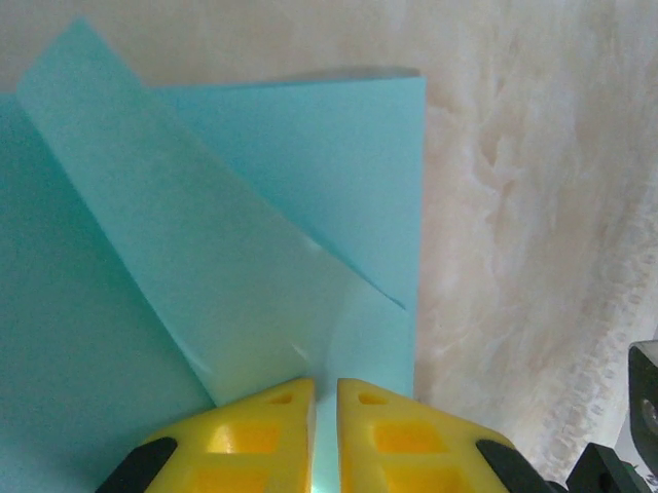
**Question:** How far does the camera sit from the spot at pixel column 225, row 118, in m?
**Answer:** 0.065 m.

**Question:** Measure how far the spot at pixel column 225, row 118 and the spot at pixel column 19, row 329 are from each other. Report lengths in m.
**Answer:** 0.042 m.

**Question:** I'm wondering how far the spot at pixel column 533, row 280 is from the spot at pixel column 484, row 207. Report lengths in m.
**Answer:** 0.066 m.

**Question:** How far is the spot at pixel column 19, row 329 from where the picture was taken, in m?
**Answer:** 0.053 m.

